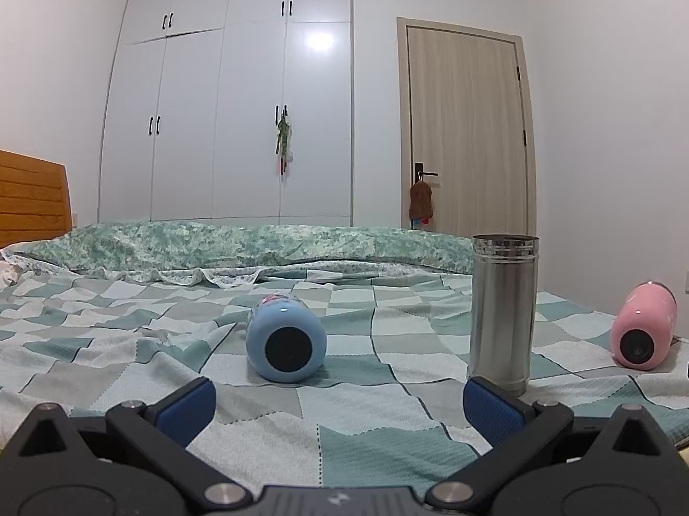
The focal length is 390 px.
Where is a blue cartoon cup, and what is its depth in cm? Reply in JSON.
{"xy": [286, 337], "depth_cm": 36.9}
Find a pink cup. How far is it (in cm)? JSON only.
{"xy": [644, 326], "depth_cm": 33.6}
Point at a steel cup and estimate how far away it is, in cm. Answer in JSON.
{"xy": [502, 310], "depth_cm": 32.1}
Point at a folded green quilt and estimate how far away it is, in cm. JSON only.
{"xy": [217, 250], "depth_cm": 120.3}
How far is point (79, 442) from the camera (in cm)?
6.8
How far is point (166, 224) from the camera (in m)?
1.34
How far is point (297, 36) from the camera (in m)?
2.17
